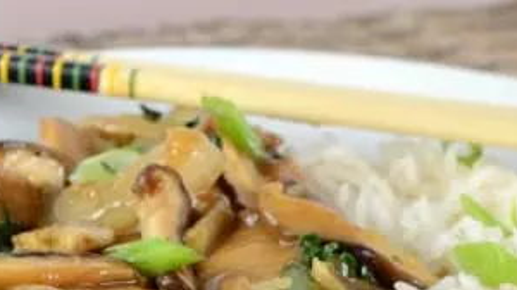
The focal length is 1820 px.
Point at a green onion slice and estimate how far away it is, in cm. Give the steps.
Pixel: (155, 256)
Edges: (105, 252), (204, 258)
Apparent span = sqrt((204 - 105)^2 + (258 - 252)^2) = 99 px
True span ≈ 2.1 cm
Depth = focal length * true span / apparent span = 1820 * 2.1 / 99 = 38.6 cm
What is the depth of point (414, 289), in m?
0.396
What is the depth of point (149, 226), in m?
0.395
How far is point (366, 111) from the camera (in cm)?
44.6
